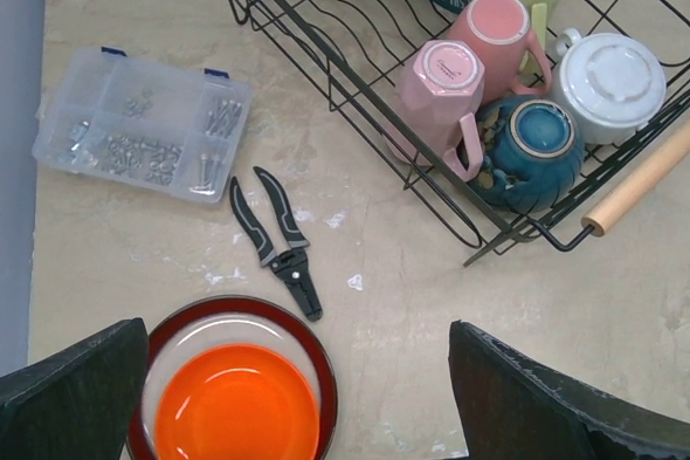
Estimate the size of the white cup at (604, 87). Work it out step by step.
Real size ~ 10.9 cm
Edge pixels: (553, 83), (665, 92)
Apparent size = sqrt((665 - 553)**2 + (92 - 83)**2) = 112 px
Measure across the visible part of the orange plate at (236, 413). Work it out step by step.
Real size ~ 15.2 cm
Edge pixels: (154, 430), (318, 430)
Apparent size = 318 - 154 = 164 px
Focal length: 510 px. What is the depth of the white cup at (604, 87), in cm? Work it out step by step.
Distance = focal length * real size / apparent size = 510 * 10.9 / 112 = 49.6 cm
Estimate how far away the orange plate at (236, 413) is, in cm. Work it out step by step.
Distance = focal length * real size / apparent size = 510 * 15.2 / 164 = 47.3 cm
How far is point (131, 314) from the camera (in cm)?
51.6
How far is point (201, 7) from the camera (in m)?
0.61
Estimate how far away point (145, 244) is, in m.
0.53
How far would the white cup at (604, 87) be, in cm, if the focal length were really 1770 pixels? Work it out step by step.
Distance = focal length * real size / apparent size = 1770 * 10.9 / 112 = 172.3 cm
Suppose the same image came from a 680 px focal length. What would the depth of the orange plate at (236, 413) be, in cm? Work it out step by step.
Distance = focal length * real size / apparent size = 680 * 15.2 / 164 = 63.0 cm
